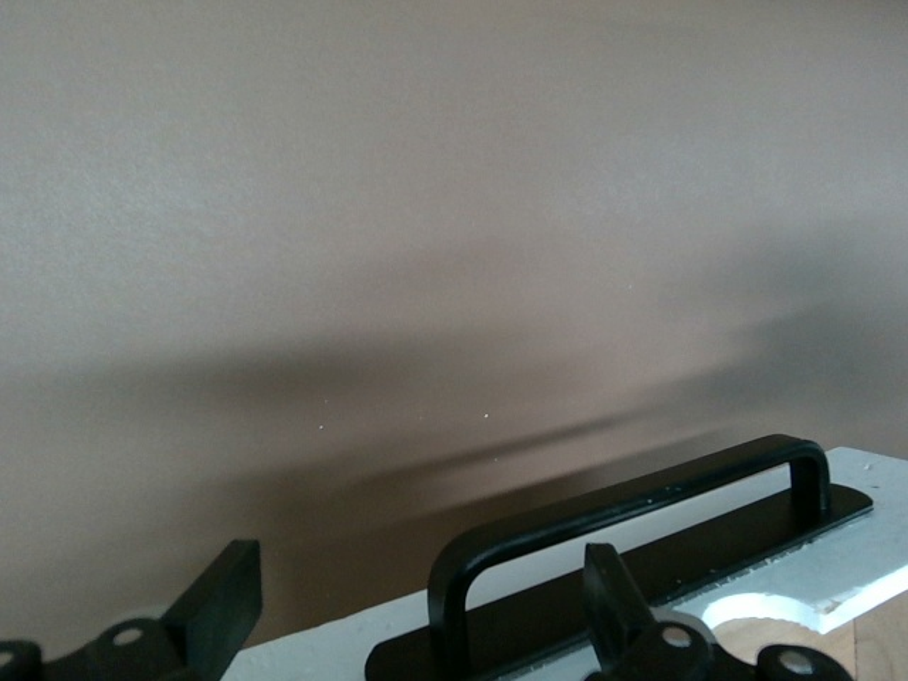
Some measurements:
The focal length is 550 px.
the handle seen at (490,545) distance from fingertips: 1.0 inches
